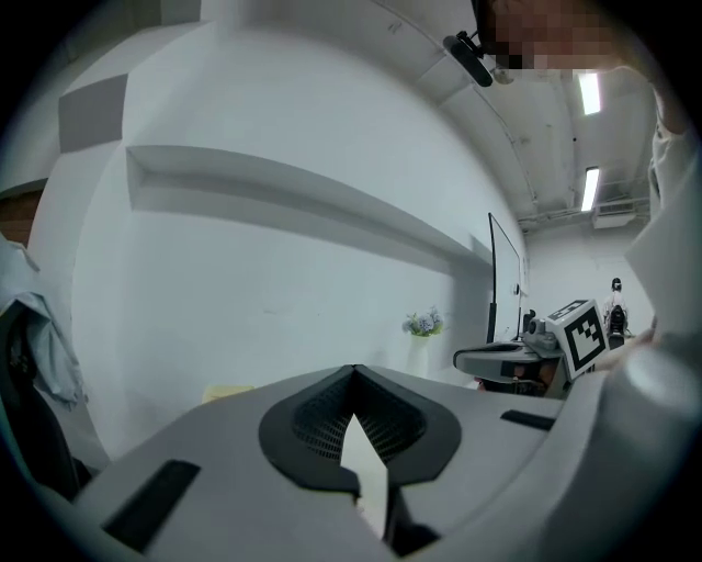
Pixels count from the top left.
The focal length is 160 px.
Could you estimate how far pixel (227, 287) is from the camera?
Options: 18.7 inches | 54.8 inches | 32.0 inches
18.7 inches

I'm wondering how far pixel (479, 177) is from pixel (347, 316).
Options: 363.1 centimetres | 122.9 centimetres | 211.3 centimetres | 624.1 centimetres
211.3 centimetres

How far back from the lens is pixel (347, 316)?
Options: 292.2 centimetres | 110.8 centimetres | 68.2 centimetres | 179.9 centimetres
68.2 centimetres

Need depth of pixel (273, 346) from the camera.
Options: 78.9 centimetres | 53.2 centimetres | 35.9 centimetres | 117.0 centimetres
53.2 centimetres

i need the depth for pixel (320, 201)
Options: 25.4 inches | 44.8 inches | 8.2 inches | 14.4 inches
25.4 inches

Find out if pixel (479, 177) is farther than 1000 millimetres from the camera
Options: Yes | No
Yes

